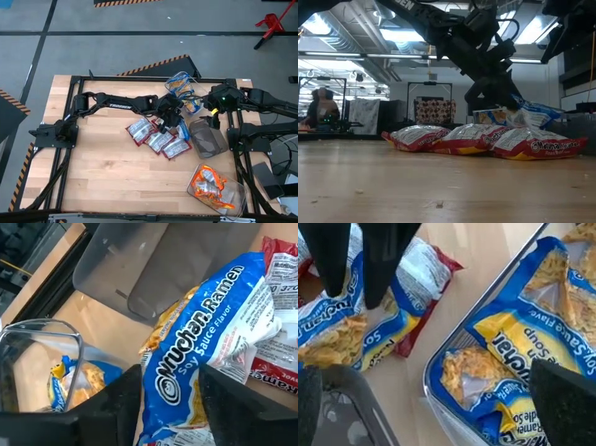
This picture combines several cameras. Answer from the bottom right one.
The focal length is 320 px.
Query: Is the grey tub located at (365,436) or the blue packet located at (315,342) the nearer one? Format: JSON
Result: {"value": "blue packet"}
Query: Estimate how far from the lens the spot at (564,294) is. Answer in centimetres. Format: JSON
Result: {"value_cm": 27.7}
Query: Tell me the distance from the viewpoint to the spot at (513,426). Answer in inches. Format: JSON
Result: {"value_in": 10.4}
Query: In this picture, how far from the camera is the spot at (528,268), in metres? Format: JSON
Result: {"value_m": 0.290}
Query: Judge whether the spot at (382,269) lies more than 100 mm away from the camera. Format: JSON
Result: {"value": true}
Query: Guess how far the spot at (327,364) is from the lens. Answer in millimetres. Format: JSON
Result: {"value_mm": 249}
